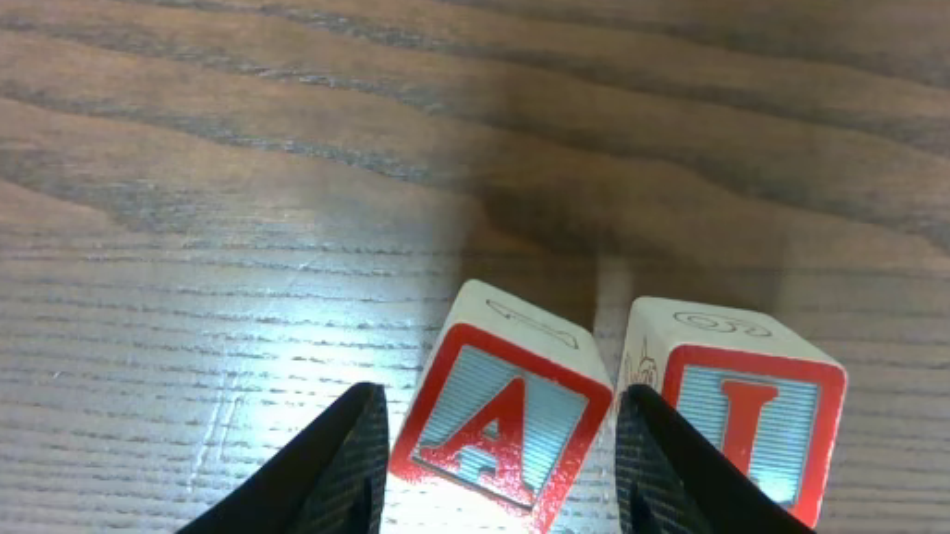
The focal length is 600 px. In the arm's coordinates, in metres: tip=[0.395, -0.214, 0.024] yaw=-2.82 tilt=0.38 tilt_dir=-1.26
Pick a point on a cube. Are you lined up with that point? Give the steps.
Cube: pixel (511, 407)
Going straight down, the gripper lands at: (490, 409)
Offset right in the image: about 0.003 m
Offset up in the image: about 0.000 m
Image right, in the arm's axes = (cos(yaw), sin(yaw)) = (cos(-2.82), sin(-2.82)) = (-0.949, -0.316)
Image up, in the arm's axes = (-sin(yaw), cos(yaw)) = (0.316, -0.949)
Move = offset right * image right + offset up * image up = 0.003 * (-0.949, -0.316) + 0.000 * (0.316, -0.949) = (-0.003, -0.001) m
New position = tip + move = (0.395, -0.214) + (-0.003, -0.001) = (0.392, -0.215) m
Length of the move = sqrt((-0.003)^2 + (-0.001)^2) = 0.003 m
Lined up (within 0.02 m)? 0.003 < 0.02, so yes
